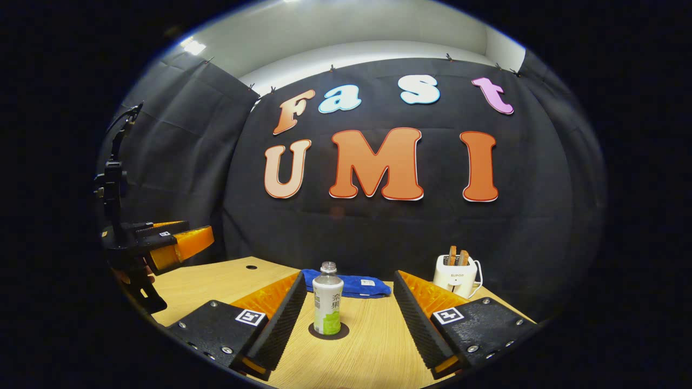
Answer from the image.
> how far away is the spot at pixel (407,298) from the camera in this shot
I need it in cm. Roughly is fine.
about 9 centimeters
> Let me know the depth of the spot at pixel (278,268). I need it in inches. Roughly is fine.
about 24 inches
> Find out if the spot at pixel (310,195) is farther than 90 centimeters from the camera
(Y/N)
N
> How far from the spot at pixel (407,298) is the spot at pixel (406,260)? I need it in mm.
about 453 millimeters
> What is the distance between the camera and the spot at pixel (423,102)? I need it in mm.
about 520 millimeters
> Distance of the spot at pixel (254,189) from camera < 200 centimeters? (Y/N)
Y
